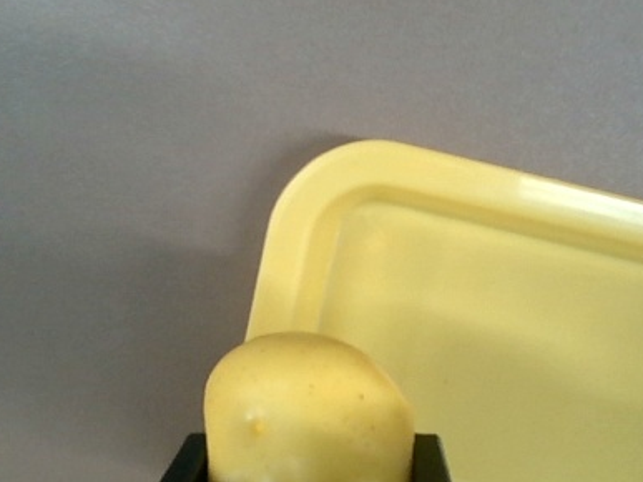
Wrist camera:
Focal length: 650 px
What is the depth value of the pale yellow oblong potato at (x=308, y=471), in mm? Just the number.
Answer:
144
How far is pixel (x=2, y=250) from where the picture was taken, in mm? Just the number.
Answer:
264
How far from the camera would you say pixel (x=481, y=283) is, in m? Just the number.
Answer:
0.247
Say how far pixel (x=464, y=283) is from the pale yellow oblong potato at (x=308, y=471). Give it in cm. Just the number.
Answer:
12.4
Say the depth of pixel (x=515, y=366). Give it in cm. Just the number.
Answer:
25.2
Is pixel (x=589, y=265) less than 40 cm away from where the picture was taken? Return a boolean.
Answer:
true
